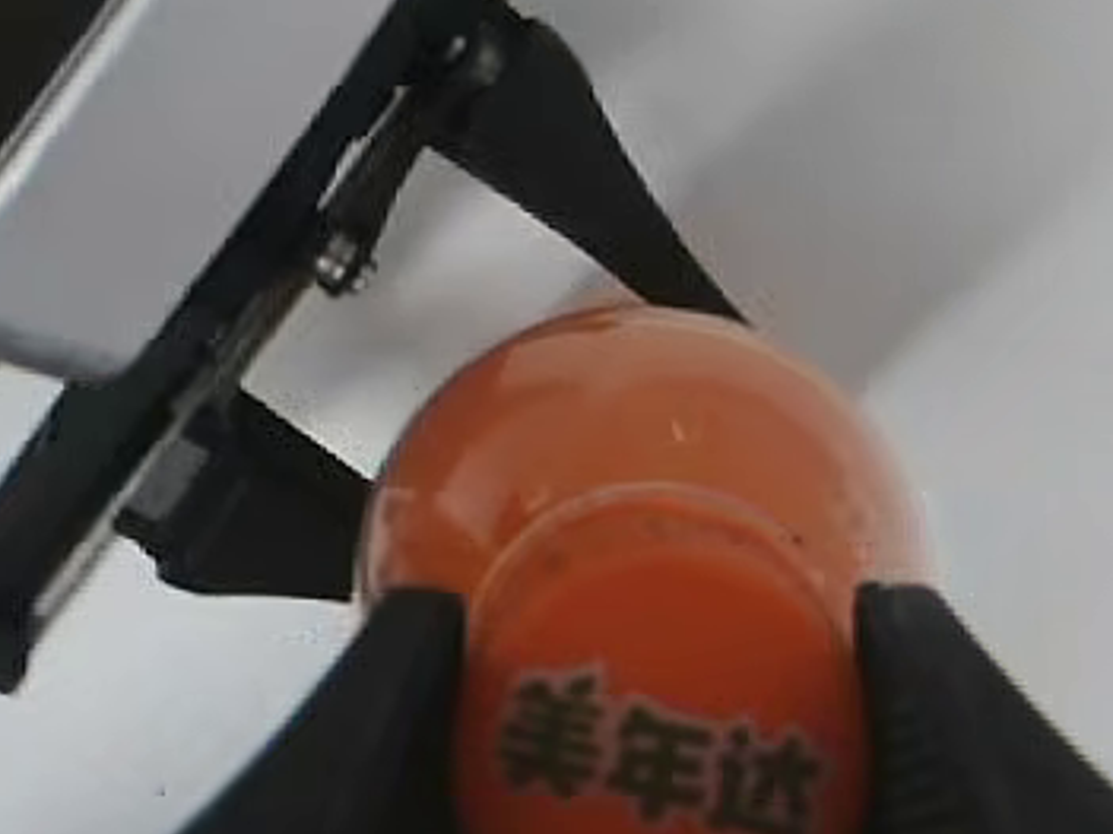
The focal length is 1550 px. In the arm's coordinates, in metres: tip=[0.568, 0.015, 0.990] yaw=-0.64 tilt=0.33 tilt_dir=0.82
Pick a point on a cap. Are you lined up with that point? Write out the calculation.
Cap: pixel (657, 762)
Going straight down, the gripper lands at: (664, 709)
Gap right in the image ≈ -0.002 m
Gap up in the image ≈ 0.002 m
Image right, in the arm's axes = (cos(yaw), sin(yaw)) = (cos(-0.64), sin(-0.64)) = (0.802, -0.597)
Image up, in the arm's axes = (-sin(yaw), cos(yaw)) = (0.597, 0.802)
Move = gap right · image right + gap up · image up = -0.002 · (0.802, -0.597) + 0.002 · (0.597, 0.802) = (0.000, 0.003) m
Goal = tip + move = (0.568, 0.015) + (0.000, 0.003) = (0.568, 0.018) m
Length of the move = √(0.000² + 0.003²) = 0.003 m
Lined up (within 0.02 m)? 0.003 < 0.02, so yes
